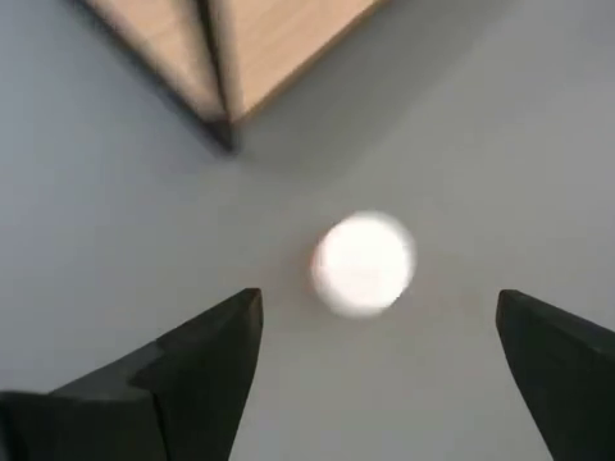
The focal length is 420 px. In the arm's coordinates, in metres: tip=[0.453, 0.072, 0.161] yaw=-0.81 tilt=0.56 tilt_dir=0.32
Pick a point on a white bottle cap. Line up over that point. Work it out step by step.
White bottle cap: at (365, 264)
Spot straight below the gripper: (300, 302)
Error right in the picture ~ 0.019 m
Error up in the picture ~ 0.017 m
Picture right, in the arm's axes = (cos(yaw), sin(yaw)) = (cos(-0.81), sin(-0.81)) = (0.689, -0.724)
Picture up, in the arm's axes = (-sin(yaw), cos(yaw)) = (0.724, 0.689)
Move = error right * picture right + error up * picture up = 0.019 * (0.689, -0.724) + 0.017 * (0.724, 0.689) = (0.025, -0.002) m
New position = tip + move = (0.453, 0.072) + (0.025, -0.002) = (0.478, 0.070) m
Distance to move = sqrt(0.025**2 + (-0.002)**2) = 0.025 m
Already lined up (within 0.02 m)? 0.025 >= 0.02, so no
